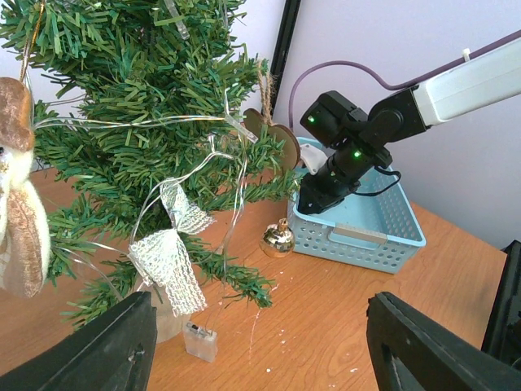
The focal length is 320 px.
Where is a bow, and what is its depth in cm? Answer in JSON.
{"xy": [159, 257], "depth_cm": 21.9}
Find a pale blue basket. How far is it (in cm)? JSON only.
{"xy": [371, 232], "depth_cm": 47.4}
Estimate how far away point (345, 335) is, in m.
0.420
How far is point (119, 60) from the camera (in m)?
0.203
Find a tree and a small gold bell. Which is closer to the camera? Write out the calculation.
Tree: pixel (122, 50), depth ≈ 16.2 cm
Small gold bell: pixel (278, 242), depth ≈ 33.4 cm
Compare the depths: 16.2 < 33.4
Closer to the camera: tree
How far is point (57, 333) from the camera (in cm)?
34.8
